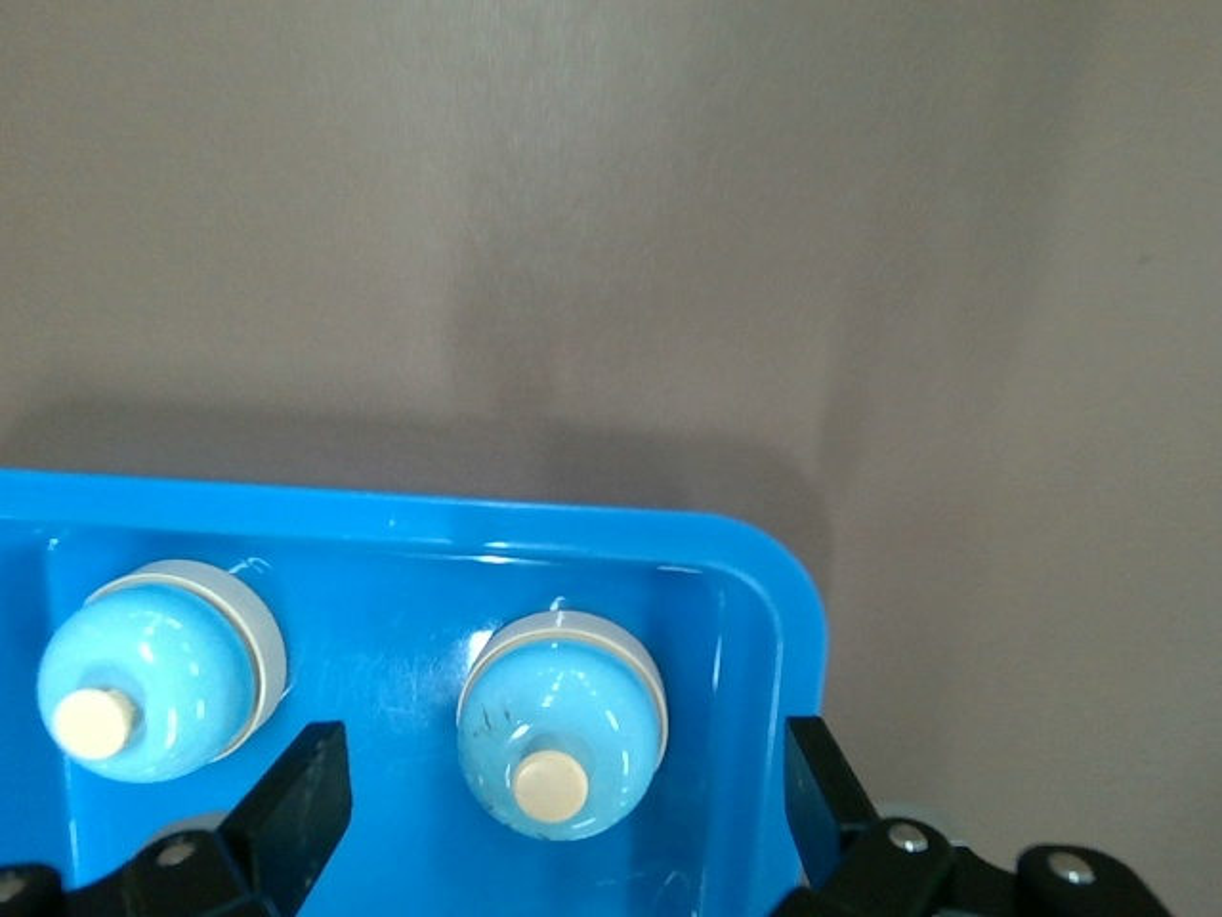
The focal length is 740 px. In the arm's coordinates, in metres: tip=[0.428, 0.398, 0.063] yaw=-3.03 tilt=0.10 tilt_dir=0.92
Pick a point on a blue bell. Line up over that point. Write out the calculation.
Blue bell: at (558, 726)
Spot straight below the gripper: (583, 658)
Error right in the image ≈ -0.006 m
Error up in the image ≈ -0.013 m
Image right, in the arm's axes = (cos(yaw), sin(yaw)) = (cos(-3.03), sin(-3.03)) = (-0.994, -0.111)
Image up, in the arm's axes = (-sin(yaw), cos(yaw)) = (0.111, -0.994)
Move = error right × image right + error up × image up = -0.006 × (-0.994, -0.111) + (-0.013) × (0.111, -0.994) = (0.005, 0.014) m
New position = tip + move = (0.428, 0.398) + (0.005, 0.014) = (0.433, 0.412) m
Distance to move = √(0.005² + 0.014²) = 0.015 m
Lined up before the move (within 0.02 m)? 0.015 < 0.02, so yes
